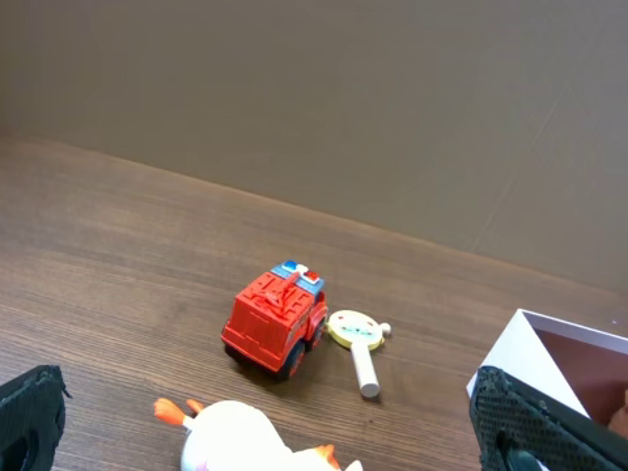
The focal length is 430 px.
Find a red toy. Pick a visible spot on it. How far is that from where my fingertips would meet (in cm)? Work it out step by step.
Where the fingertips would meet: at (266, 387), depth: about 9.5 cm
Red toy: at (279, 312), depth: about 29.8 cm
Forward = object depth - fingertip depth = 29.8 - 9.5 = 20.3 cm
Right of the fingertips: about 0.7 cm
Down from the fingertips: about 1.9 cm
Straight-line distance = sqrt(forward^2 + right^2 + down^2) = sqrt(20.3^2 + 0.7^2 + 1.9^2) = 20.4 cm
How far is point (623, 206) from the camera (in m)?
0.565
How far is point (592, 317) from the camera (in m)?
0.544
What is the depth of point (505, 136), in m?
0.545
